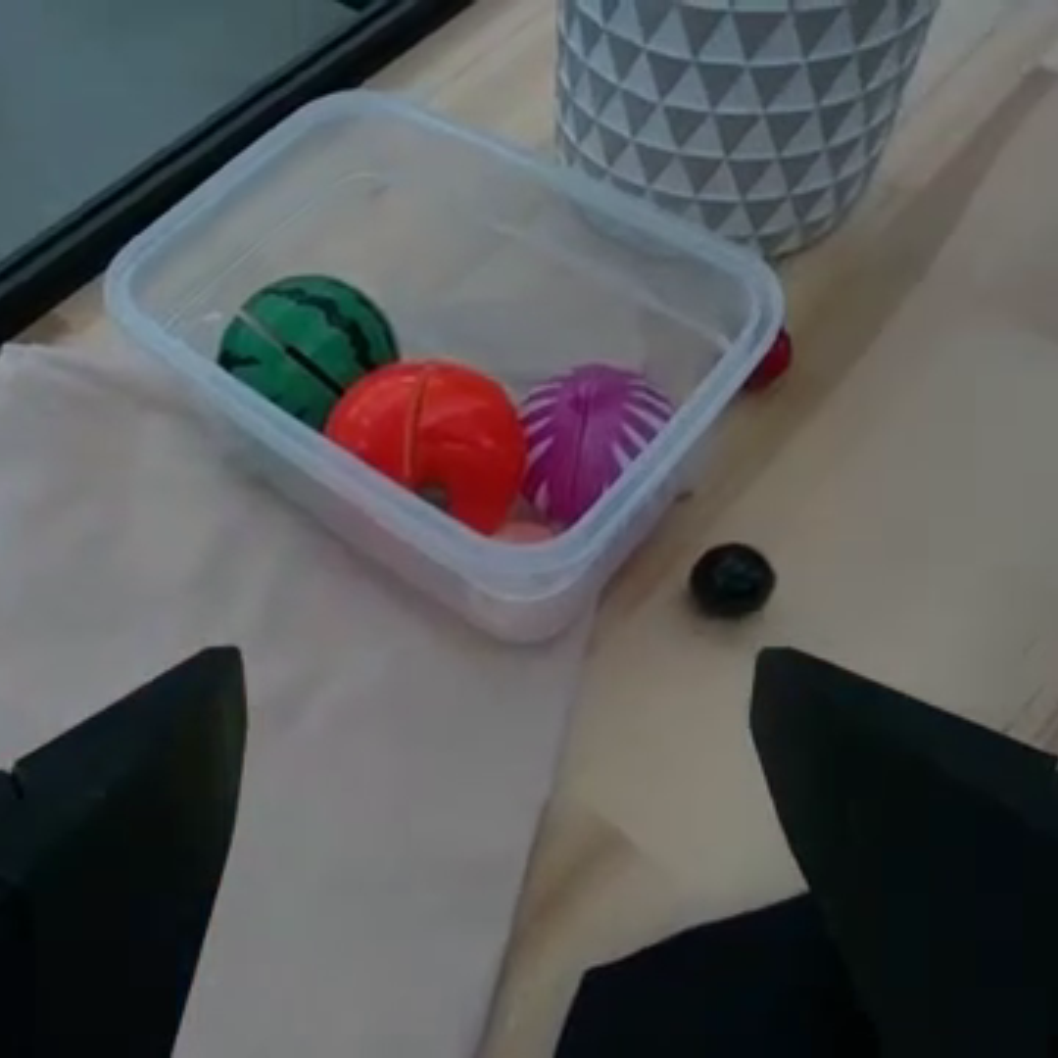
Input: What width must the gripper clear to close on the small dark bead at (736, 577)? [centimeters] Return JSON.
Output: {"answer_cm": 2.5}
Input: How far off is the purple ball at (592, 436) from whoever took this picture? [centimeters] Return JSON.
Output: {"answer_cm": 28.5}
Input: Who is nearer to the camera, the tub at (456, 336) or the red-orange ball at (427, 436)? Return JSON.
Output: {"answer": "red-orange ball"}
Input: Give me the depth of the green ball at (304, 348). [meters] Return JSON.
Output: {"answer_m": 0.298}
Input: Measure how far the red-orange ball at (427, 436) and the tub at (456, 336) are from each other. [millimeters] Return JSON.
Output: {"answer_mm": 118}
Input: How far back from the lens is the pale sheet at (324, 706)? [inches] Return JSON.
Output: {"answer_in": 11.6}
